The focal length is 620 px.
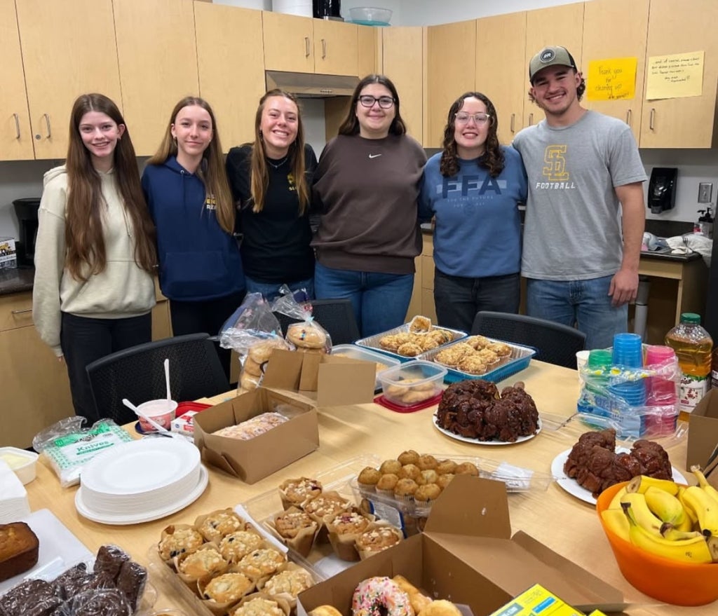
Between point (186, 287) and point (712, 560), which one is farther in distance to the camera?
point (186, 287)

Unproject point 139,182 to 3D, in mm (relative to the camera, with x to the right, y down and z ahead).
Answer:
(-808, -463, 2305)

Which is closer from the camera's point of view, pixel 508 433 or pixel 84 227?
pixel 508 433

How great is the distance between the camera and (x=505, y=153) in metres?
2.50

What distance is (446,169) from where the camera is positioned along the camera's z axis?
2.51 meters

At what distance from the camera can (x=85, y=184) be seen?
2.15m

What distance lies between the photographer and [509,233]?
2521mm

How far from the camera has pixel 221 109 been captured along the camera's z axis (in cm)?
363

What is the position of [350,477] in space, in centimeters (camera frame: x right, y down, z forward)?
(-2, 33, 122)

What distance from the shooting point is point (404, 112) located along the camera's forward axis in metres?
4.45

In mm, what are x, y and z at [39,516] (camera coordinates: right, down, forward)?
(-589, 384, 1151)

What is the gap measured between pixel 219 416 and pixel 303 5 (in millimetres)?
3336

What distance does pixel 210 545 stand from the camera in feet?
3.19

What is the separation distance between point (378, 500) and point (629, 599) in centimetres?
41

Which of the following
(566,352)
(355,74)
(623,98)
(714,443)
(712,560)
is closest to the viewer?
(712,560)

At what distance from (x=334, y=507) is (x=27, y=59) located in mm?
2806

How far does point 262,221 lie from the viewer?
99.4 inches

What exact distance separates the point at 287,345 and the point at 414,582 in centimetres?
83

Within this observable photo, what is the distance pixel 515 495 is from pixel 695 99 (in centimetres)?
298

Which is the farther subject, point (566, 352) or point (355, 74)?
point (355, 74)

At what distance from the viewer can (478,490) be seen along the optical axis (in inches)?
37.8

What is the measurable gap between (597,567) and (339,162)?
194 centimetres

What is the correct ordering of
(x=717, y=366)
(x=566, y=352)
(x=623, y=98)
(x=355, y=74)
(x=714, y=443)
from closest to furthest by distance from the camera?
(x=714, y=443), (x=717, y=366), (x=566, y=352), (x=623, y=98), (x=355, y=74)
